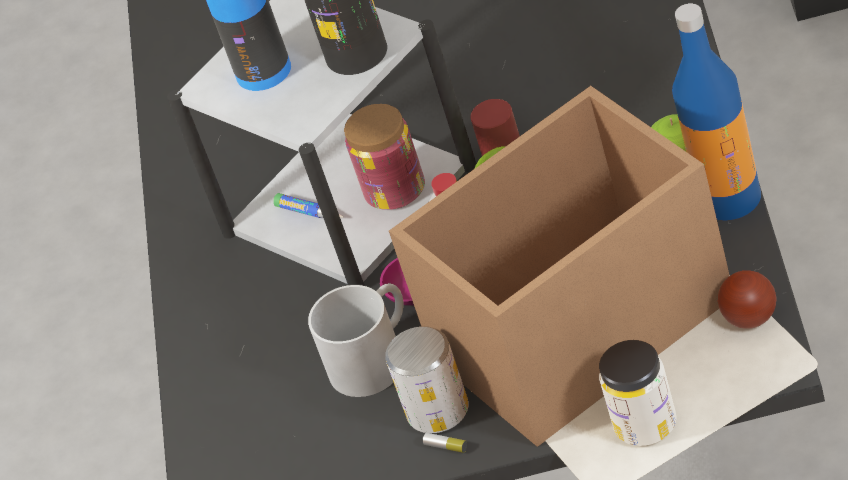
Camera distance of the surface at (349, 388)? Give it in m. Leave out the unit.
3.41
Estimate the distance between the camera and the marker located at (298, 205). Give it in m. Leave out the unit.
3.62
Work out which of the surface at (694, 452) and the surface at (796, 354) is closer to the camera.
surface at (796, 354)
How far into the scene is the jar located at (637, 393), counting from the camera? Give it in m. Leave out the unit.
3.20
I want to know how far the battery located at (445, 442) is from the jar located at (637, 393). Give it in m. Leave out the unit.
0.25
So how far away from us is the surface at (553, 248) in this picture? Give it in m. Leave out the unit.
3.45
